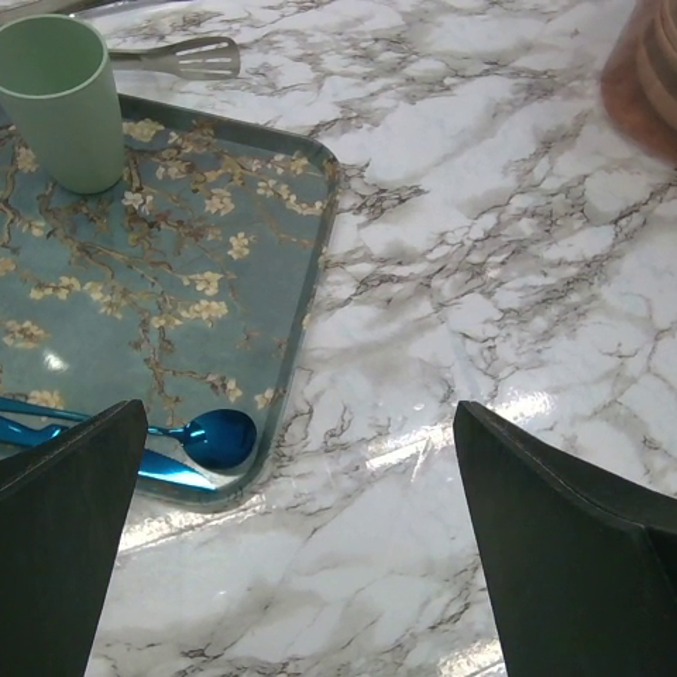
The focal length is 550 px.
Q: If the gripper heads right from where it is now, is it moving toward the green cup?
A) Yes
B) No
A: B
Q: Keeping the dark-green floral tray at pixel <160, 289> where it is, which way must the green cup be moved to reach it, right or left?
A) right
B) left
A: A
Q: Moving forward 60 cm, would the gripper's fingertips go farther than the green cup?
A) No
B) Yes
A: B
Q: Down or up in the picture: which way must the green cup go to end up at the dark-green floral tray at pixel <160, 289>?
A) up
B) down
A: B
